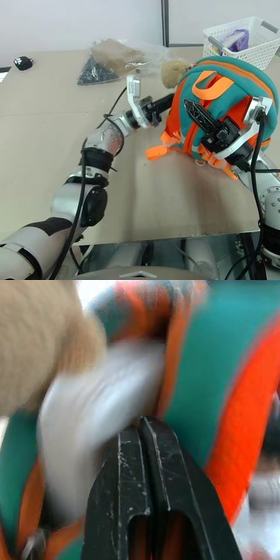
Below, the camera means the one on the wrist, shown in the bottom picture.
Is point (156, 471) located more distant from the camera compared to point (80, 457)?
nope

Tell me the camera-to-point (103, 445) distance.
3.5 in

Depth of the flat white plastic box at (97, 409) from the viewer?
3.3 in

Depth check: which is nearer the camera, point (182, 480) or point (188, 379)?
point (182, 480)

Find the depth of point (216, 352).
3.5 in

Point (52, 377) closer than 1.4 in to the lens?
nope

